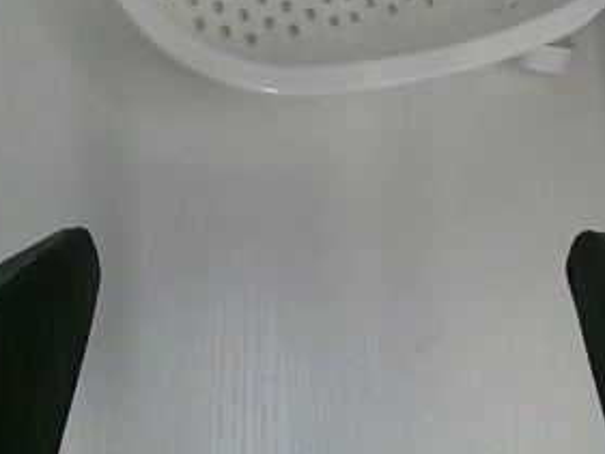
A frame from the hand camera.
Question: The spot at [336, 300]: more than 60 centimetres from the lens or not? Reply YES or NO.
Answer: NO.

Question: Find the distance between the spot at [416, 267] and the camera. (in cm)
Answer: It's about 39.7 centimetres away.

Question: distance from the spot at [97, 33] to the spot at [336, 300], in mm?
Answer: Close to 158 millimetres.

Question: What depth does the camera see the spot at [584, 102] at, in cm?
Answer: I'd estimate 43.3 centimetres.

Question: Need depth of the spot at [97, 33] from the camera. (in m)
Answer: Its depth is about 0.362 metres.

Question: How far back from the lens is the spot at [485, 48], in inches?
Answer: The camera is 12.5 inches from the spot at [485, 48].

